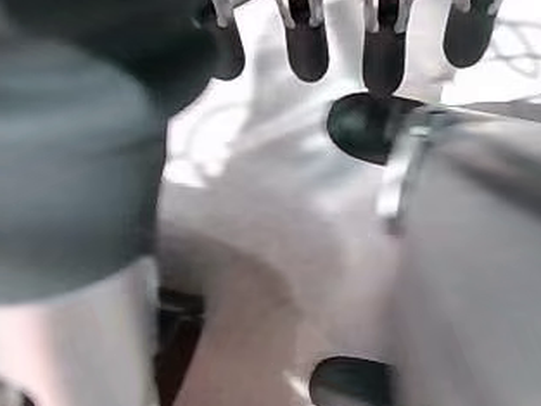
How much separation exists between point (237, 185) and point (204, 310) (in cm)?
14.6

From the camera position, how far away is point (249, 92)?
0.59 m

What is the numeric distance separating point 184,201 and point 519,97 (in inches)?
15.47

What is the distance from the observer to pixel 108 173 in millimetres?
64

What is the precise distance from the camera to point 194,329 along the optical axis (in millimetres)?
571

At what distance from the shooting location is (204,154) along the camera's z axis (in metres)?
0.61

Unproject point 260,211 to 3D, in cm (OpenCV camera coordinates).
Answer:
(-1.0, 1.0, 60.3)

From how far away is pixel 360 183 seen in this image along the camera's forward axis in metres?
0.57

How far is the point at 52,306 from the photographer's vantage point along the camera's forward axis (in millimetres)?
70

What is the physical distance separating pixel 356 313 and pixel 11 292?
529 mm

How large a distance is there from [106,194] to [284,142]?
53.2 centimetres

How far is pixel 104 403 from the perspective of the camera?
0.264ft

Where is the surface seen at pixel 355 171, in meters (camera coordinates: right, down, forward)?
(0.095, -0.034, 0.571)

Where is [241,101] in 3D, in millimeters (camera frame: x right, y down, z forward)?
(-31, -115, 596)

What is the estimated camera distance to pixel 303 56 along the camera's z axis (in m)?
0.16

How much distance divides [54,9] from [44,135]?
0.01m

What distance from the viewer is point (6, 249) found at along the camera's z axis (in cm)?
6.5

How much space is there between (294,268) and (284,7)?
471 millimetres
